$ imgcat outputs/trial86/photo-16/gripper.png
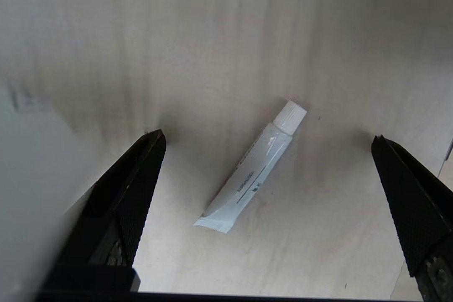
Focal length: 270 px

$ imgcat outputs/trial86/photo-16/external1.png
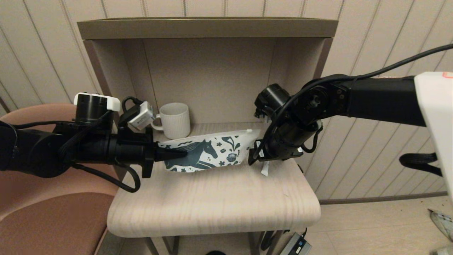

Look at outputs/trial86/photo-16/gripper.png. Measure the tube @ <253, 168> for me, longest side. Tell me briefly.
The estimate for the length of the tube @ <253, 168> is 8 cm.
